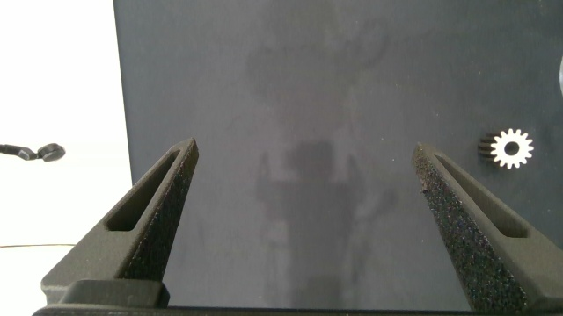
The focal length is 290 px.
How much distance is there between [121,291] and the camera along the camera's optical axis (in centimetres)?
6.0

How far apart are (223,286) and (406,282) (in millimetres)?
232

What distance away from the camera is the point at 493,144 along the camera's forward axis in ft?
0.996

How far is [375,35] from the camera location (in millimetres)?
330

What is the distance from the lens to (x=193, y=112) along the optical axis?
358mm

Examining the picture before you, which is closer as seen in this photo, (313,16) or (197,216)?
(313,16)

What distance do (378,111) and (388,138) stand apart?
3.3cm

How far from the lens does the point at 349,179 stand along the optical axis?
34.6cm

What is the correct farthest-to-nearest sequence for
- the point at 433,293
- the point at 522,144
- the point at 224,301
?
the point at 224,301 > the point at 433,293 > the point at 522,144

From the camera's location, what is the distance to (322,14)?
0.334 m

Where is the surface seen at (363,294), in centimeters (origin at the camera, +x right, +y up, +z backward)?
(10.3, -17.1, -35.4)

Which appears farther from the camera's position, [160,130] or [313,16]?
[160,130]

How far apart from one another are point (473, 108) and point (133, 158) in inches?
16.57

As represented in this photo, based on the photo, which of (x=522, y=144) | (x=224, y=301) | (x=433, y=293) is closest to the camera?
(x=522, y=144)

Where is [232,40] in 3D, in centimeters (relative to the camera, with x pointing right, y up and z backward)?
(-5.9, 14.3, -34.6)

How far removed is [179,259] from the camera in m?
0.377

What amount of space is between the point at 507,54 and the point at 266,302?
16.19 inches

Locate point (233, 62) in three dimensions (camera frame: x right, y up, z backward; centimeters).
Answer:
(-5.8, 11.6, -34.8)

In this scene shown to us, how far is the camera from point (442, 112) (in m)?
0.329

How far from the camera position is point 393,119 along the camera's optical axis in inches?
13.20

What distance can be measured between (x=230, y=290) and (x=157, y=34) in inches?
13.44

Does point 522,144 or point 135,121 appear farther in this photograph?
point 135,121

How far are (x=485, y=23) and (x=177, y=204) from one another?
0.382 meters
